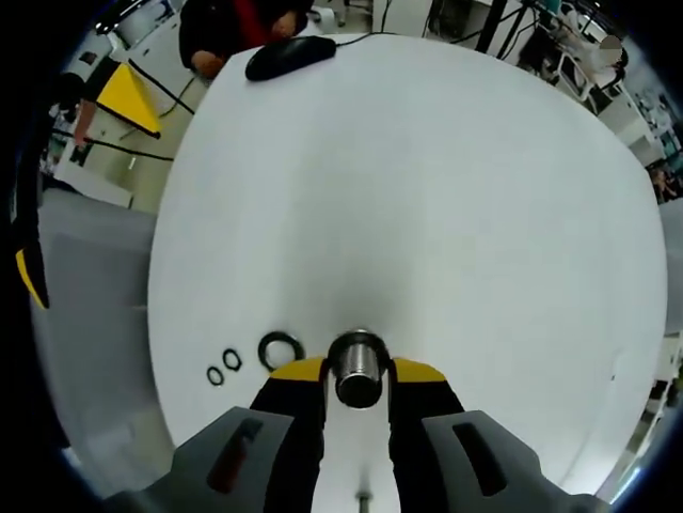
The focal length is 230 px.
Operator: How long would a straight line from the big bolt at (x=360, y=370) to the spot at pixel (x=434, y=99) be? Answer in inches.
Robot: Around 9.0 inches.
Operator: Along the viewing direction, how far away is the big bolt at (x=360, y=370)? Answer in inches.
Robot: Around 3.3 inches.
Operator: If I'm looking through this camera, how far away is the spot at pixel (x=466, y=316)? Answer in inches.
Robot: Around 5.5 inches.
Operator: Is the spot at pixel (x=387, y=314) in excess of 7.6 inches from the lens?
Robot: No.
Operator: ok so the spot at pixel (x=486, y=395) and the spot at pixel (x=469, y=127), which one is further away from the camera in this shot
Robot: The spot at pixel (x=469, y=127).
